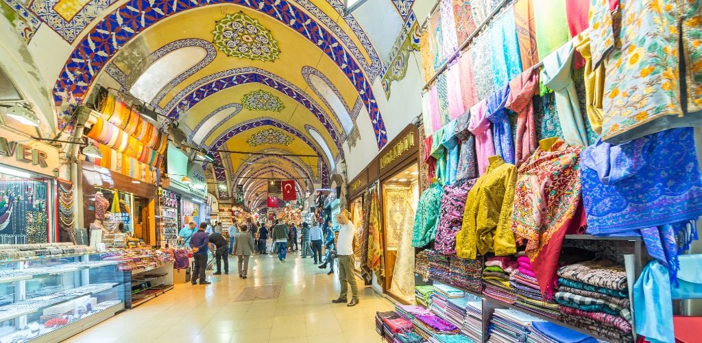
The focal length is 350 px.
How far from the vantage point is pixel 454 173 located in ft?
8.95

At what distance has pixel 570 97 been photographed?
63.9 inches

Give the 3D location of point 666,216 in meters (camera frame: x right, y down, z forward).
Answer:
(0.99, 0.14, 1.09)

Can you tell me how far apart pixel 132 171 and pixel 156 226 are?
65.1 inches

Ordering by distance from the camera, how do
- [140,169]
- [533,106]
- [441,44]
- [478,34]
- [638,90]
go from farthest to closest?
1. [140,169]
2. [441,44]
3. [478,34]
4. [533,106]
5. [638,90]

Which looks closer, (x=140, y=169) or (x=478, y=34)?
(x=478, y=34)

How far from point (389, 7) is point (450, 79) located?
198cm

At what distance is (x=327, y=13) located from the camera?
5336 millimetres

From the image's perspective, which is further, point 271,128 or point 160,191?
point 271,128

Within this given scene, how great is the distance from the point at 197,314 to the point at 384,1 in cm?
497

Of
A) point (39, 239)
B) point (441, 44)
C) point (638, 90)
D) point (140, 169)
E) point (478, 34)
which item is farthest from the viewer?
point (140, 169)

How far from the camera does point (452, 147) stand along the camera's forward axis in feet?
8.98

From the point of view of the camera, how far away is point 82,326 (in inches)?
170

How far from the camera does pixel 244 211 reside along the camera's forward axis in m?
22.2

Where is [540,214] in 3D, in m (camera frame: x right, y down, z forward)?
(0.86, 0.19, 1.57)

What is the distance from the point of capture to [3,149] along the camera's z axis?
420 cm

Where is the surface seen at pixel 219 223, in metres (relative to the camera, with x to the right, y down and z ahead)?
(-5.18, 2.06, 13.60)

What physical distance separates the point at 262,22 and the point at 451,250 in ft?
19.7

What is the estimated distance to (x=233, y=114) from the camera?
11.6 m

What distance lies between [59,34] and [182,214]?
6.36 m

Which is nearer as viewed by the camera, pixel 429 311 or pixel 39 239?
pixel 429 311

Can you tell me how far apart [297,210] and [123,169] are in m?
20.8

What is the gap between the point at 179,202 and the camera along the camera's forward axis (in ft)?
33.7
